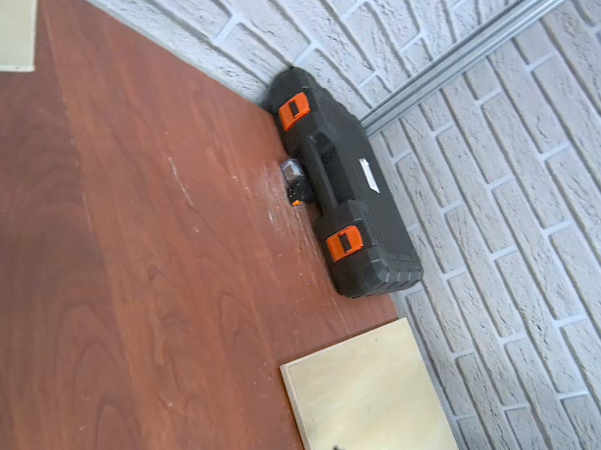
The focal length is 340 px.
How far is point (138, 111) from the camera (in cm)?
34.5
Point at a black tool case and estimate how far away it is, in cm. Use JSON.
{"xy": [370, 254], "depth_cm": 49.1}
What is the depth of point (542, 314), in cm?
61.4
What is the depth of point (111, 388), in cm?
22.3
